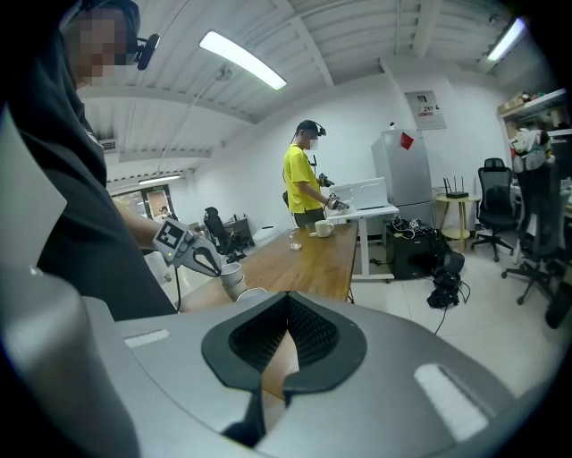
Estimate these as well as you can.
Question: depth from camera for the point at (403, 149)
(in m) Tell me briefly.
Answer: Estimated at 1.07 meters.

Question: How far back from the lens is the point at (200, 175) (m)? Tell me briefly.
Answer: Close to 3.88 meters.

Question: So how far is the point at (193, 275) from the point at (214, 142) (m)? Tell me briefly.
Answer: Roughly 3.25 meters in a straight line.

